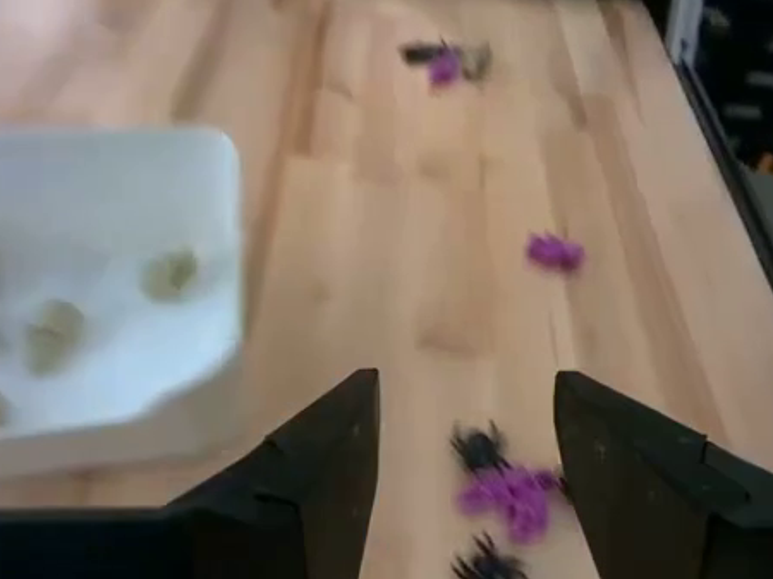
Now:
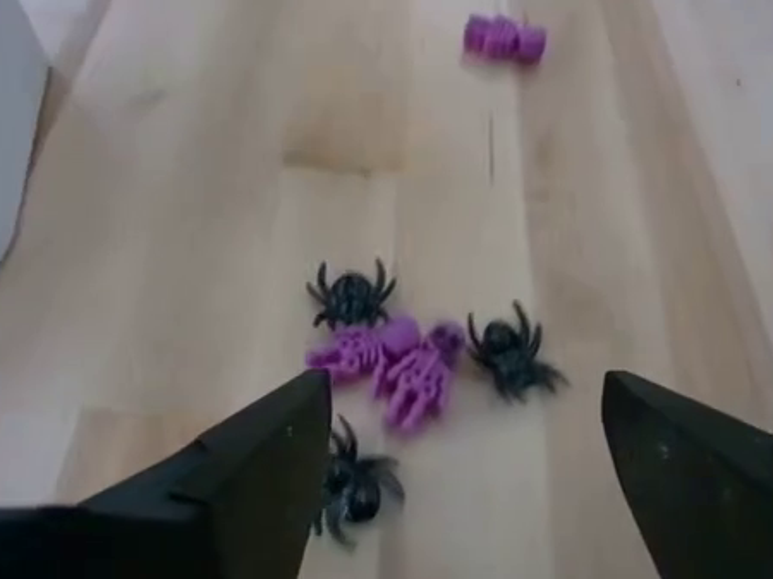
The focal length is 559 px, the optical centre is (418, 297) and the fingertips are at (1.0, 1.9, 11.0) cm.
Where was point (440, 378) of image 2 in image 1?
[543, 506]
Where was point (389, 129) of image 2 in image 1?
[482, 321]
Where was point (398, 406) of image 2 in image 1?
[521, 525]
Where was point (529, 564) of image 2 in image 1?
out of view
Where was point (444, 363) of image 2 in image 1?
[544, 495]
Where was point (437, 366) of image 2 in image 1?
[540, 497]
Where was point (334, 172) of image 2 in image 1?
[450, 355]
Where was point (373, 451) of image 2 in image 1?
[507, 554]
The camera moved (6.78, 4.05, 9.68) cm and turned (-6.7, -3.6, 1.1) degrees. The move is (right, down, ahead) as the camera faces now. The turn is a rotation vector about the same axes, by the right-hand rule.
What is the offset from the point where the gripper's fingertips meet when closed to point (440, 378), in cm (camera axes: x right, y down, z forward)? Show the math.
Match in image 1: (543, 506)
Lens distortion: small
Corrected for the turn = (543, 506) rotated by (6.7, 3.6, -1.1) degrees = (579, 434)
Parallax in x = 579 - 440 = 139 px
Pixels from centre = 579 - 418 = 161 px
Depth = (focal length * move right - pixels from centre * move ahead) / parallax = (559 * 6.78 - 161 * 9.68) / 139 = (3790.02 - 1558.48) / 139 = 2231.54 / 139 = 16.1 cm
Right of the camera = (x - centre x) * depth / focal length = (440 - 418) * 16.1 / 559 = 0.6 cm
Down from the camera = (y - centre y) * depth / focal length = (378 - 297) * 16.1 / 559 = 2.3 cm
Offset = (right, down, depth) - fingertips = (0.6, 2.3, 16.1) - (1.0, 1.9, 11.0) = (-0.4, 0.4, 5.1) cm
Would the fingertips close on that exact spot? no
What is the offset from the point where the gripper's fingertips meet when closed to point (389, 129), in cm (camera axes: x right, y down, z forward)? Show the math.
Match in image 1: (482, 321)
Lens distortion: small
Corrected for the turn = (482, 321) rotated by (6.7, 3.6, -1.1) degrees = (518, 254)
Parallax in x = 518 - 389 = 129 px
Pixels from centre = 518 - 418 = 100 px
Depth = (focal length * move right - pixels from centre * move ahead) / parallax = (559 * 6.78 - 100 * 9.68) / 129 = (3790.02 - 968) / 129 = 2822.02 / 129 = 21.9 cm
Right of the camera = (x - centre x) * depth / focal length = (389 - 418) * 21.9 / 559 = -1.1 cm
Down from the camera = (y - centre y) * depth / focal length = (129 - 297) * 21.9 / 559 = -6.6 cm
Offset = (right, down, depth) - fingertips = (-1.1, -6.6, 21.9) - (1.0, 1.9, 11.0) = (-2.1, -8.5, 10.9) cm
Would the fingertips close on that exact spot? no
